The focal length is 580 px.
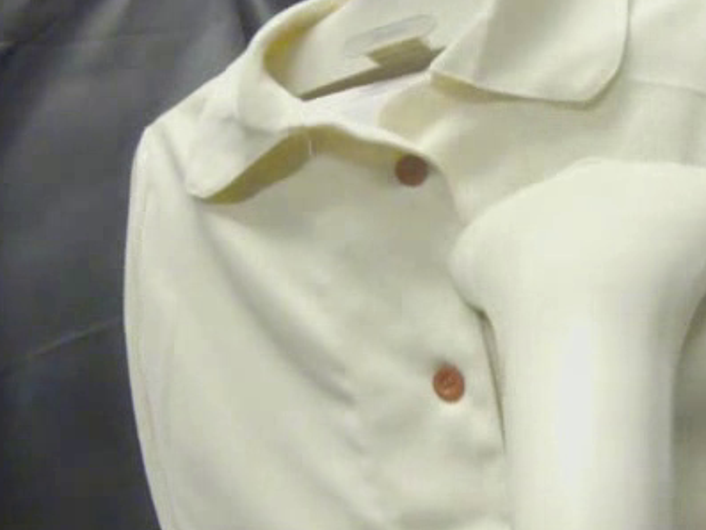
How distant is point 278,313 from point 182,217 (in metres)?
0.092

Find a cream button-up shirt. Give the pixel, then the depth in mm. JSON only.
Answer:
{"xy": [301, 406], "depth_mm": 260}

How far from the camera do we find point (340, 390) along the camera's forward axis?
251 millimetres

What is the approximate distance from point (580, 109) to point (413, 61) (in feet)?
0.300

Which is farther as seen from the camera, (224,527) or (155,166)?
(155,166)

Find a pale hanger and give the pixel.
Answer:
[392, 20]

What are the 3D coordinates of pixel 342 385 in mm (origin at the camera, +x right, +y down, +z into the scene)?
(-6, 58, 250)

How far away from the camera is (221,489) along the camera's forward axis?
0.277 meters

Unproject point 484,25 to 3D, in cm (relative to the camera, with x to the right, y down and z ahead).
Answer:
(4.4, -12.2, 23.5)

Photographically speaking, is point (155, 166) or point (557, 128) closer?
point (557, 128)

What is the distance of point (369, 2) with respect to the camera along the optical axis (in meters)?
0.305

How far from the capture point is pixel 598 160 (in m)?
0.215

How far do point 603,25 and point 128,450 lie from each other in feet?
1.598

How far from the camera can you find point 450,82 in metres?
0.241

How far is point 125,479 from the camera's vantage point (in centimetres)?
45.7

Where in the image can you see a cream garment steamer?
(591, 473)

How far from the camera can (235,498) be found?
272 mm

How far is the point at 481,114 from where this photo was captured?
9.38 inches

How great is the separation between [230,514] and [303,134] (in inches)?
8.23
